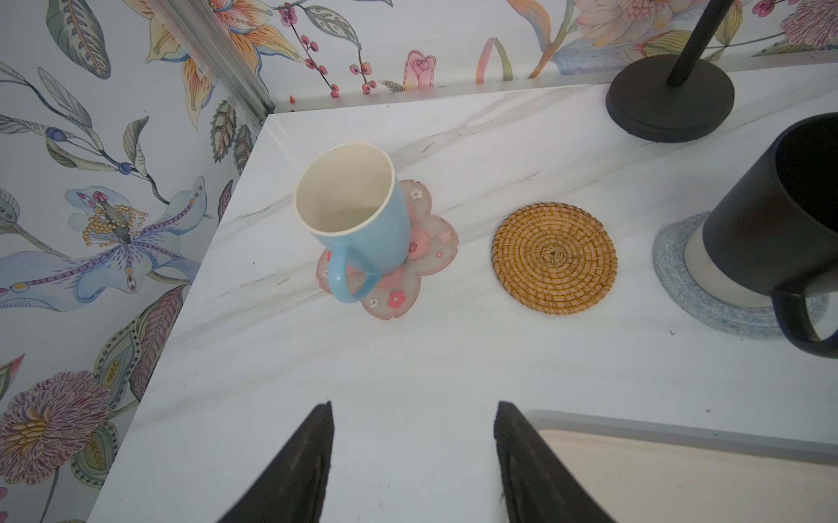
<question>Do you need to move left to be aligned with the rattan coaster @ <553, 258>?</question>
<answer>no</answer>
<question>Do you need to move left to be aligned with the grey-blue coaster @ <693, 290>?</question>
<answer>no</answer>
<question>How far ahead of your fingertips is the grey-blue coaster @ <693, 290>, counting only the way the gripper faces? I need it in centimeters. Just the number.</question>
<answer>13.7</answer>
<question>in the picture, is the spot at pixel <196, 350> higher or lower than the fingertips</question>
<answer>higher</answer>
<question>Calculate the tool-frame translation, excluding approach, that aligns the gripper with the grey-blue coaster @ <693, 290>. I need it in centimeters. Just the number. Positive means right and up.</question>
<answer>22.9, -4.4</answer>
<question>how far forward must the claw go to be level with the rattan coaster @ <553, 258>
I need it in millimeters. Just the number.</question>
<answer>179</answer>
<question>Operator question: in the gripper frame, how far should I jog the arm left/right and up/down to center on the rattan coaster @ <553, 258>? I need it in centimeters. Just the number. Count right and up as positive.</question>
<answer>13.2, -3.8</answer>
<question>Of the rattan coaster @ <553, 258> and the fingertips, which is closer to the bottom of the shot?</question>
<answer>the fingertips</answer>
